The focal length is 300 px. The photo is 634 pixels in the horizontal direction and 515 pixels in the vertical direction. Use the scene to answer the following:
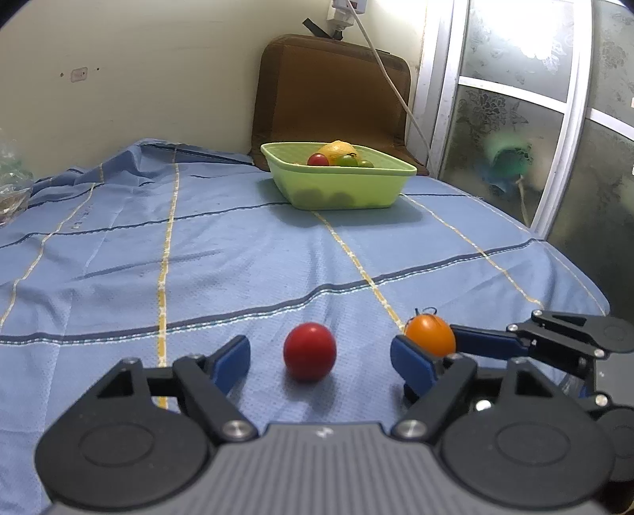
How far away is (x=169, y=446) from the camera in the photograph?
0.152 ft

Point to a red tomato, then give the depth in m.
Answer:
(309, 350), 0.137 m

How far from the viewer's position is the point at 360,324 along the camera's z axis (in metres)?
0.19

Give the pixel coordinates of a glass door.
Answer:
(534,119)

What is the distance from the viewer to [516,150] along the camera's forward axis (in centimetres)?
49.2

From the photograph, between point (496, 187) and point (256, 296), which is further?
point (496, 187)

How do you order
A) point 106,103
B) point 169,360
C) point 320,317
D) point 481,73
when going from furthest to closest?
point 481,73
point 106,103
point 320,317
point 169,360

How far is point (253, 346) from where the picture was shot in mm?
161

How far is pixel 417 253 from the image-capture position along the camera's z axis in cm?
27.1

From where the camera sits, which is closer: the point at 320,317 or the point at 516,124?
the point at 320,317

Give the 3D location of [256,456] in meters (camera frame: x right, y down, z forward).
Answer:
(-0.013, 0.036, 0.048)

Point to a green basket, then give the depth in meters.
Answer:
(340, 186), 0.304 meters

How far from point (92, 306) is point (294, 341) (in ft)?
0.48

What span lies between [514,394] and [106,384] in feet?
0.40

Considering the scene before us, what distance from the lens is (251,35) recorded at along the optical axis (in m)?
0.40

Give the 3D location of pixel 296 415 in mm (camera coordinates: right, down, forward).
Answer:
(-14, 69, 131)

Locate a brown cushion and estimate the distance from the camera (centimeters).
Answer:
[333,87], 51.3 centimeters

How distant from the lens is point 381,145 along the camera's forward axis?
2.112 feet

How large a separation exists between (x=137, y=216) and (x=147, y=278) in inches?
5.20

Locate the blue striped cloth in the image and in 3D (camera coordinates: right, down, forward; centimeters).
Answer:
[237, 253], at (-7.0, -1.6, 23.2)

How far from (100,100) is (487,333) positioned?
0.62 m

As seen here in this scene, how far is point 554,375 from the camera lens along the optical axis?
0.523ft
